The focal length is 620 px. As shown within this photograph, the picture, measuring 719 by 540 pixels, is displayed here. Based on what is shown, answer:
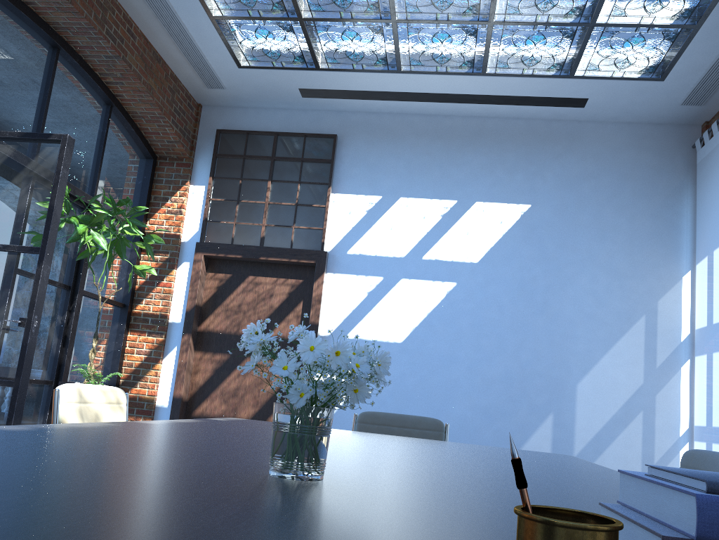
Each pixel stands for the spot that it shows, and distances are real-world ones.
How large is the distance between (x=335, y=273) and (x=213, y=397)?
177 centimetres

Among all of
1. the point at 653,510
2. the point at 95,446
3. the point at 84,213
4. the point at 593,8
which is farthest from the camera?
the point at 84,213

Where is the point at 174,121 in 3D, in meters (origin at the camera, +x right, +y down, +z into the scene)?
(-1.88, -1.75, 6.31)

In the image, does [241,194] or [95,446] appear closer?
[95,446]

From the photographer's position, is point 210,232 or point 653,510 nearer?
point 653,510

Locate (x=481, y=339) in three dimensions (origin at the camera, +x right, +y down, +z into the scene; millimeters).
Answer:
(1186, 438, 6057)

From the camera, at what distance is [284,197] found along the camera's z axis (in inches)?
257

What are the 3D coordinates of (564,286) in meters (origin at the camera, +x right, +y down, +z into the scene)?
(2.00, -0.08, 6.05)

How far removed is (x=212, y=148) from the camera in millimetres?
6782

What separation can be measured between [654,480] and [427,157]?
236 inches

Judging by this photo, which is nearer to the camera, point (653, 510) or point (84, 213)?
point (653, 510)

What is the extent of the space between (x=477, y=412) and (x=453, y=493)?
4.89m

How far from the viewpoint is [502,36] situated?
510 cm

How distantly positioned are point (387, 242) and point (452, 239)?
0.66 metres

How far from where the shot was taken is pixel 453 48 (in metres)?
5.33

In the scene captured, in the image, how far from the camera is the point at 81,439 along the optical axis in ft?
4.85

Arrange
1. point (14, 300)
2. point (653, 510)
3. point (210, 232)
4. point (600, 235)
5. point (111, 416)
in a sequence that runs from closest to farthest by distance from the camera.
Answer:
point (653, 510) → point (111, 416) → point (14, 300) → point (600, 235) → point (210, 232)

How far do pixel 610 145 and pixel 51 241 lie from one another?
203 inches

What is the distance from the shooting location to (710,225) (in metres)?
5.58

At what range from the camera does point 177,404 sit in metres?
6.22

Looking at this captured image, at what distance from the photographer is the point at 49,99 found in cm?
500

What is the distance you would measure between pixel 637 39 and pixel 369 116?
106 inches

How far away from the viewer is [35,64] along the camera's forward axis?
16.0ft
